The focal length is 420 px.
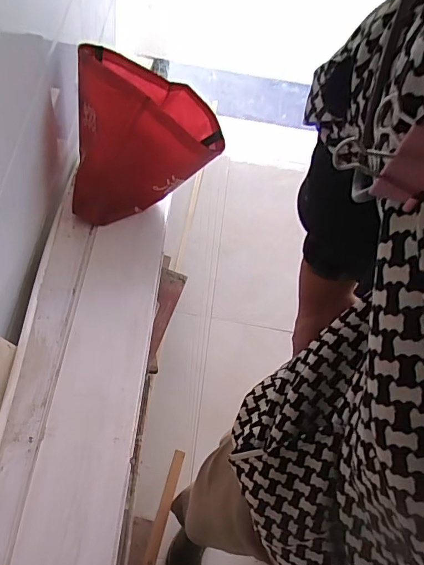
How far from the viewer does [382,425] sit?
199mm

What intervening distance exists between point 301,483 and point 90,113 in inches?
47.86

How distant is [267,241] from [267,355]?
1.515 ft

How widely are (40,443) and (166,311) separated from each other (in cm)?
53.4

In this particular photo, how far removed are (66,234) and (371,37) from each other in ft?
3.405

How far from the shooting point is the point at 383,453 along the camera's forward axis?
199 millimetres

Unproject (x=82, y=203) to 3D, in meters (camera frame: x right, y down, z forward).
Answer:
(-0.389, -0.219, 1.275)

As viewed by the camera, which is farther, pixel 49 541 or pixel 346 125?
pixel 49 541

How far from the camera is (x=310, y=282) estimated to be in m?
0.512

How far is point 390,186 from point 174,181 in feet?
4.082

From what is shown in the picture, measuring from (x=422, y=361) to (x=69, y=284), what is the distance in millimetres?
1068

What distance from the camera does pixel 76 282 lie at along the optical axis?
1.161m

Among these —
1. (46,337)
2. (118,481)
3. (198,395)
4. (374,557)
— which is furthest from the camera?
(198,395)

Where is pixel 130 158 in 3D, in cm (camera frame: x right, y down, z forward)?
(-24.6, -33.0, 128.2)

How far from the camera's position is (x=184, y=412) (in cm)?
136.9

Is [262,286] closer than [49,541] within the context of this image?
No

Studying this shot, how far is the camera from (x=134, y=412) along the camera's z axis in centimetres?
94.8

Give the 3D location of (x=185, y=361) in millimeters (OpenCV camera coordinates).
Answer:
(-99, 282, 1461)

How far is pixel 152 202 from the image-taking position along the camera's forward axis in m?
1.410

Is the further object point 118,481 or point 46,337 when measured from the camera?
point 46,337

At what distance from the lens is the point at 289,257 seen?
5.528 feet

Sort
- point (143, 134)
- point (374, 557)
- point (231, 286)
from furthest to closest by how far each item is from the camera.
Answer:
point (231, 286) → point (143, 134) → point (374, 557)

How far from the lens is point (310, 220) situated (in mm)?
483
